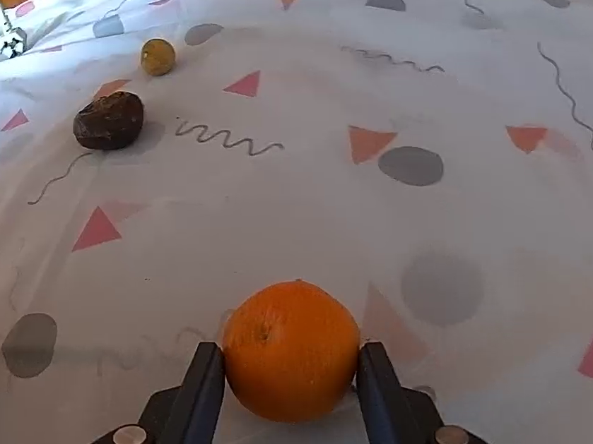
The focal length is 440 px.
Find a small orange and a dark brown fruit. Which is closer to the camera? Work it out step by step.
Small orange: at (292, 343), depth ≈ 10.9 cm
Dark brown fruit: at (108, 123), depth ≈ 22.1 cm
Compare the depths: 10.9 < 22.1
Answer: small orange
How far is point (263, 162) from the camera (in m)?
0.207
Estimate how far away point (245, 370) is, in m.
0.111
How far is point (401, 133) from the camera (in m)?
0.207
